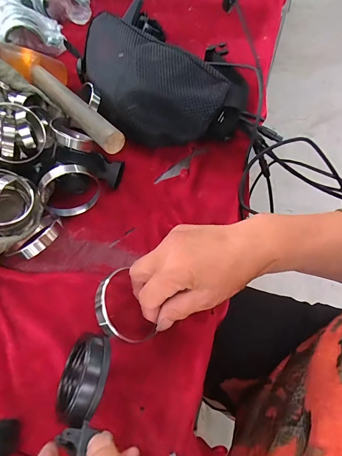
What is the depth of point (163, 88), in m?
0.388
